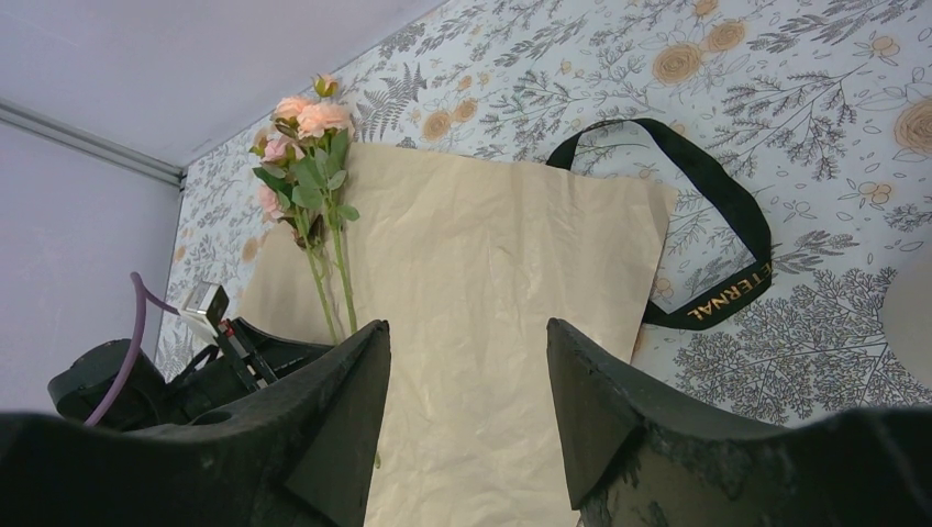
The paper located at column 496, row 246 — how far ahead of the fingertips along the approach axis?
22.1 cm
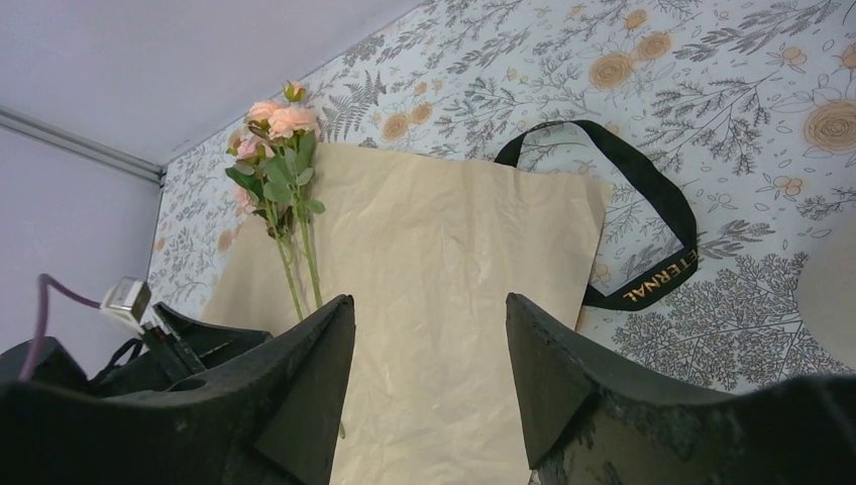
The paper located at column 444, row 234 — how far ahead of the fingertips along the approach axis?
22.2 cm
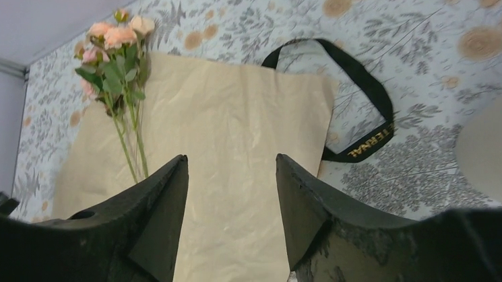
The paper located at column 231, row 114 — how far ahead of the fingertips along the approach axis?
22.2 cm
